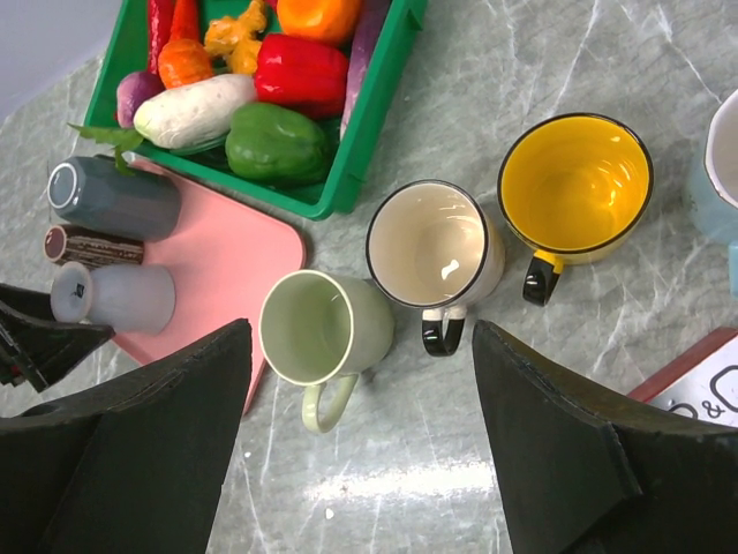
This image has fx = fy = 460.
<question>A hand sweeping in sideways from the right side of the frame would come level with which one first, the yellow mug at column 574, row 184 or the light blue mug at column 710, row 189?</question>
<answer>The light blue mug</answer>
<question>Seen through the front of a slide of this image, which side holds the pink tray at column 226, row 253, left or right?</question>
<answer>Left</answer>
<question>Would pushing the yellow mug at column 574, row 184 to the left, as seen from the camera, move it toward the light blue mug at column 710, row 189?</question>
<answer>No</answer>
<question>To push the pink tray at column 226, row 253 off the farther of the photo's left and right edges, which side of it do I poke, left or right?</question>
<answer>Left</answer>
